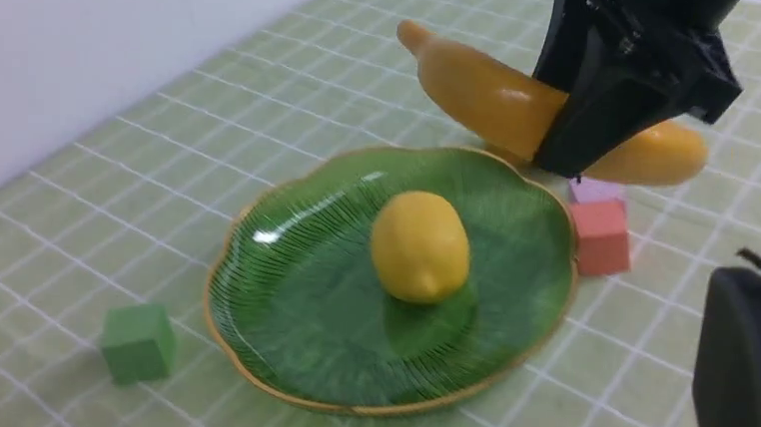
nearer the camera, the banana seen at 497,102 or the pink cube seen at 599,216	banana
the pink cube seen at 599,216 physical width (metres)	0.031
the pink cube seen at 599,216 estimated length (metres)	0.047
